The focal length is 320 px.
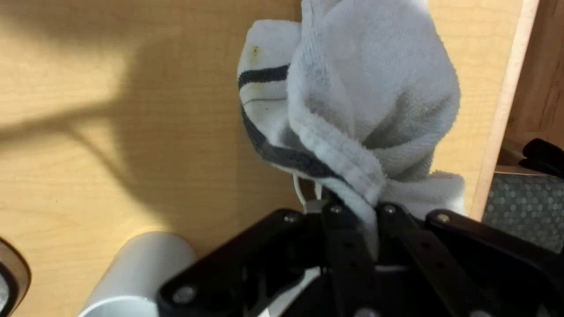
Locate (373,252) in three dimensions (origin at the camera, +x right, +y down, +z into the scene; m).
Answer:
(0.035, 0.037, 0.128)

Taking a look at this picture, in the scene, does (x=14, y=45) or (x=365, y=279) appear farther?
(x=14, y=45)

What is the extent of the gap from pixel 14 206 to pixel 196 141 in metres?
0.16

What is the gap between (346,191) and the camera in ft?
0.44

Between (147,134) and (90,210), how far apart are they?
8.6 centimetres

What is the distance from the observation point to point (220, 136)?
0.27 meters

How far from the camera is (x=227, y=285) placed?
0.289 feet

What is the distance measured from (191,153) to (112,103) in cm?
7.0

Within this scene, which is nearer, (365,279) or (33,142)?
(365,279)

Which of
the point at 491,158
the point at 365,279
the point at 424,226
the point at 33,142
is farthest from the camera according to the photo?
the point at 491,158

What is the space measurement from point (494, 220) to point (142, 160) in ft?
2.44

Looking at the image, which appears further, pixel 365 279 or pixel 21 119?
pixel 21 119

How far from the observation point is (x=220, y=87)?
0.838 ft

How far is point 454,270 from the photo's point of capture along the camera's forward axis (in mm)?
86

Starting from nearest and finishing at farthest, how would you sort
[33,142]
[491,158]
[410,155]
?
1. [410,155]
2. [33,142]
3. [491,158]

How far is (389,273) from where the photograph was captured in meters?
0.10

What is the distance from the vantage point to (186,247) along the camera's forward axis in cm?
29.3

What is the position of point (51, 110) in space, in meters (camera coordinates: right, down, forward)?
(-0.177, -0.038, 0.245)

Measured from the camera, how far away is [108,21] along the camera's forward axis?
0.755ft

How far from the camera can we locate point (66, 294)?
300 mm

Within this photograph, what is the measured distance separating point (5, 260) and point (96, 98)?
0.16m

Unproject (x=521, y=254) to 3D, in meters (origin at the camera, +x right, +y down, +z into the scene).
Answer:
(0.073, 0.029, 0.100)
